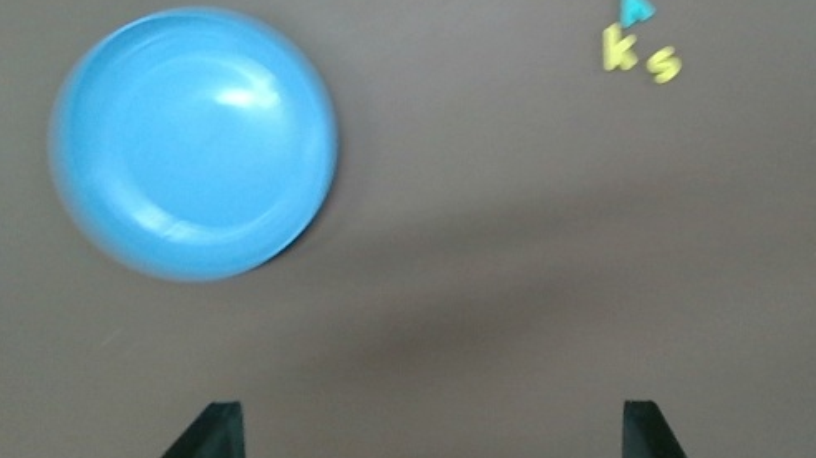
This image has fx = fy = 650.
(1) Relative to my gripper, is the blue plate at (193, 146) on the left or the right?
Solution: Left!
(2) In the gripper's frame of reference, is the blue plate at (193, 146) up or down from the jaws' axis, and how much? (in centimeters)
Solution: It's 5.2 centimeters up.
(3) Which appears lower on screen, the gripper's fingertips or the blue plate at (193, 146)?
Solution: In the picture, the gripper's fingertips appear lower than the blue plate at (193, 146).
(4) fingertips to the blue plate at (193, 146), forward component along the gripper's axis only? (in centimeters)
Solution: 32.9 centimeters ahead.
